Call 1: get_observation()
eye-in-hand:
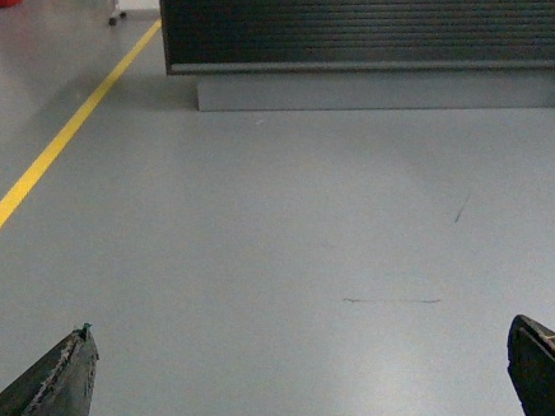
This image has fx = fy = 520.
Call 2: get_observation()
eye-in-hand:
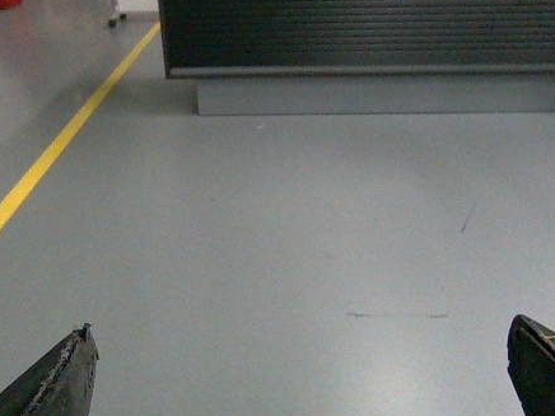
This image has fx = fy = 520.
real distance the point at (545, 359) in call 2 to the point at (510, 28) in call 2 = 1.8 m.
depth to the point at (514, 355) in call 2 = 0.1 m.
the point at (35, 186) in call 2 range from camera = 1.4 m.
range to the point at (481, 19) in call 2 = 1.6 m.
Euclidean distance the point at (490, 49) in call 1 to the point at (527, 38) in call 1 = 0.1 m.
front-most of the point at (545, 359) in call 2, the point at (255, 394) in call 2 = The point at (545, 359) in call 2.
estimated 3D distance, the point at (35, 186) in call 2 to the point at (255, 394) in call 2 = 0.9 m.
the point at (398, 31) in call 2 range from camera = 1.6 m.
